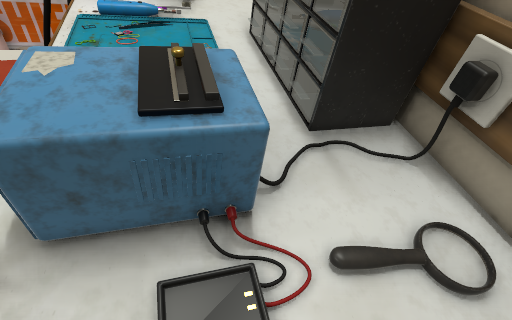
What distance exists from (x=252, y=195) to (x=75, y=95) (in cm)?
18.8

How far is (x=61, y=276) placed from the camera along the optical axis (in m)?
0.263

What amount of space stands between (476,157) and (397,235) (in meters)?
0.173

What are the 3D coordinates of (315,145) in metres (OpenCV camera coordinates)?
(0.091, -0.022, 0.438)

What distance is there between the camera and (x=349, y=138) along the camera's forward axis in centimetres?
47.1

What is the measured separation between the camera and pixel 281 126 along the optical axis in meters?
0.470

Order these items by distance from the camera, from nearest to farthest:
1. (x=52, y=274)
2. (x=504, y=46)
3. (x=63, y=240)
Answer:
(x=52, y=274)
(x=63, y=240)
(x=504, y=46)

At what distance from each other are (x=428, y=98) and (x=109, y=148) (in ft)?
1.531

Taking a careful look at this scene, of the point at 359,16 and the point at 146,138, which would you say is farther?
the point at 359,16

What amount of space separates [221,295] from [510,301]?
30.3 cm

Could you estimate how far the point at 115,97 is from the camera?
24.7 centimetres

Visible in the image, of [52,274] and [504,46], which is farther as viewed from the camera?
[504,46]

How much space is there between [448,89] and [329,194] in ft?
0.725

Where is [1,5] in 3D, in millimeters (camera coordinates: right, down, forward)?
(-926, -562, 1048)

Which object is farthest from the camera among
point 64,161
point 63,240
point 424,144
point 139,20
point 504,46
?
point 139,20

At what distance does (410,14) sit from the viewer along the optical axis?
367 millimetres

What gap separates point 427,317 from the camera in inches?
11.02

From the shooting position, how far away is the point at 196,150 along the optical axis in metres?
0.245

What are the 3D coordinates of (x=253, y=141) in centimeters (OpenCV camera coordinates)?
(-0.2, -1.6, 25.5)

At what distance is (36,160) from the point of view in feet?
0.691

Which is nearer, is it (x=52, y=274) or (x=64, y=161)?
(x=64, y=161)

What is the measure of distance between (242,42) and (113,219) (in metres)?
0.542

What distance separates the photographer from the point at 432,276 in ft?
1.009
